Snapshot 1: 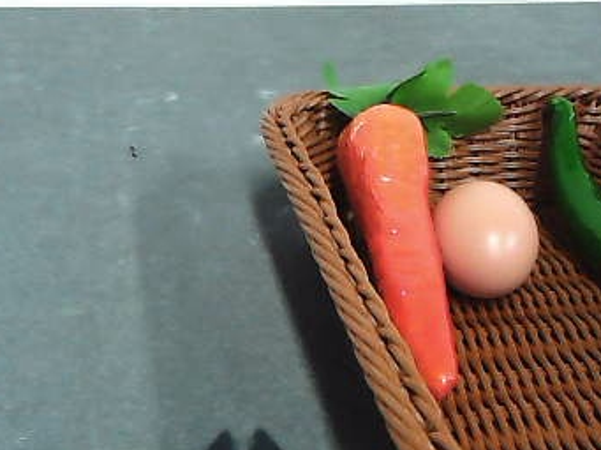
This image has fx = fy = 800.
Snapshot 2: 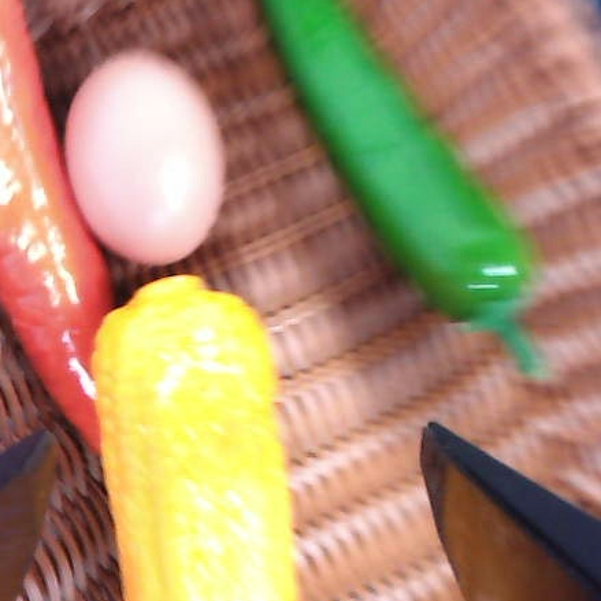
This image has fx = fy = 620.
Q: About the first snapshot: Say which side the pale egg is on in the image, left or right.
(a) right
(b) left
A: (a) right
